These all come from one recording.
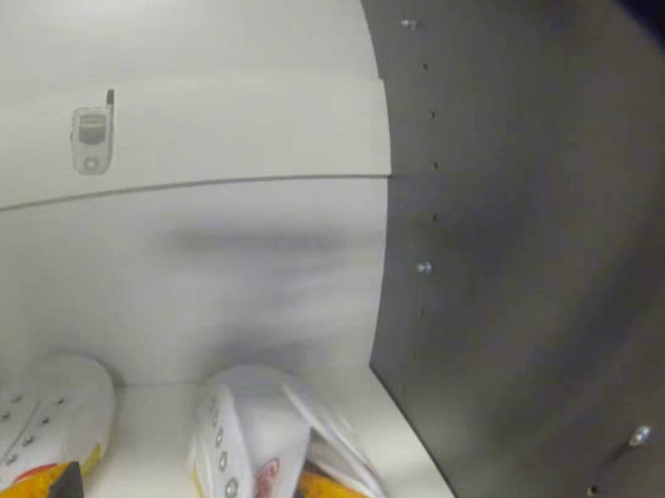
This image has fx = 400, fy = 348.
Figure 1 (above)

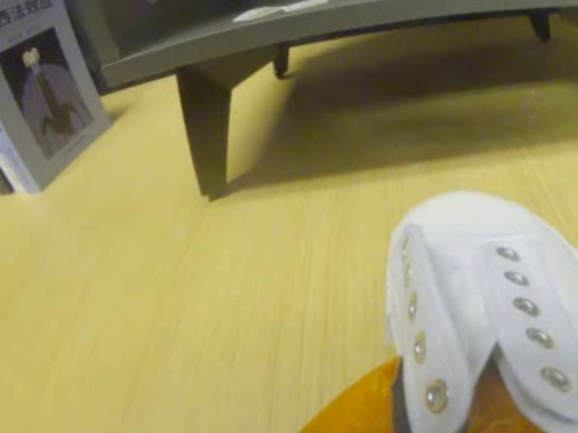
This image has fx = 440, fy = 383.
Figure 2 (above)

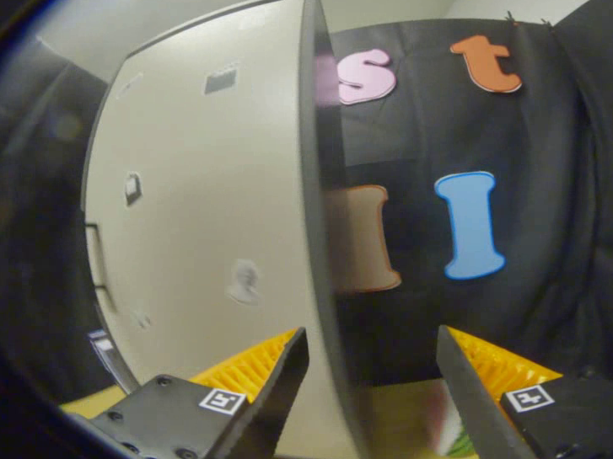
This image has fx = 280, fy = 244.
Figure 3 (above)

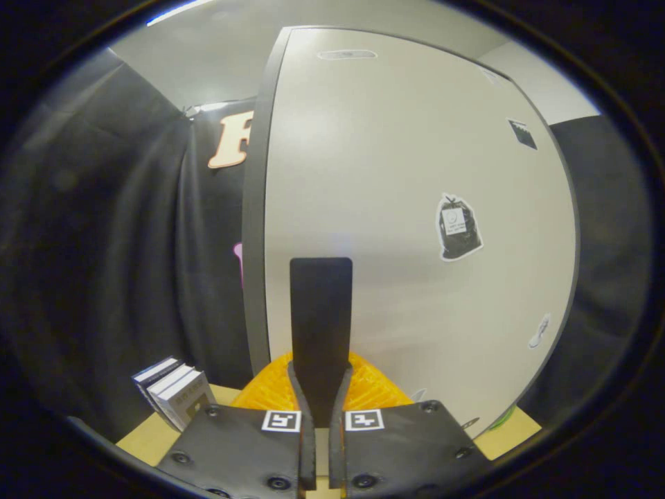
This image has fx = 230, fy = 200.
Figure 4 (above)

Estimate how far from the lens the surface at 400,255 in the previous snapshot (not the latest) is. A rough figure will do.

The image puts the surface at 400,255 in the previous snapshot (not the latest) at a depth of 27 inches.

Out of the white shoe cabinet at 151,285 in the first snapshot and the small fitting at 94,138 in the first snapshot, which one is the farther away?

As for the white shoe cabinet at 151,285 in the first snapshot and the small fitting at 94,138 in the first snapshot, the farther away is the white shoe cabinet.

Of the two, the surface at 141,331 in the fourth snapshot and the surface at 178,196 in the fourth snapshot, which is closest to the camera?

Between the surface at 141,331 in the fourth snapshot and the surface at 178,196 in the fourth snapshot, the lens is nearest to the surface at 141,331 in the fourth snapshot.

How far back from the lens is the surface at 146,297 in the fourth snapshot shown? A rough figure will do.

The depth of the surface at 146,297 in the fourth snapshot shown is 22 inches.

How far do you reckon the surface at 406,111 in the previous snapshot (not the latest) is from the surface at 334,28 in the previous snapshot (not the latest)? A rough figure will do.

The actual distance between the surface at 406,111 in the previous snapshot (not the latest) and the surface at 334,28 in the previous snapshot (not the latest) is close to 20 inches.

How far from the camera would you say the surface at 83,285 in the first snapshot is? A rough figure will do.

The range from the camera to the surface at 83,285 in the first snapshot is 9 inches.

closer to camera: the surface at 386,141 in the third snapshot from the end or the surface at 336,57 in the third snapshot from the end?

When the surface at 386,141 in the third snapshot from the end and the surface at 336,57 in the third snapshot from the end are compared by distance to the camera, the closer is the surface at 386,141 in the third snapshot from the end.

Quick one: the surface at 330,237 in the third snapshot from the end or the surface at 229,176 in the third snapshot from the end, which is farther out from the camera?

Looking at the surface at 229,176 in the third snapshot from the end and the surface at 330,237 in the third snapshot from the end, the one further back is the surface at 229,176 in the third snapshot from the end.

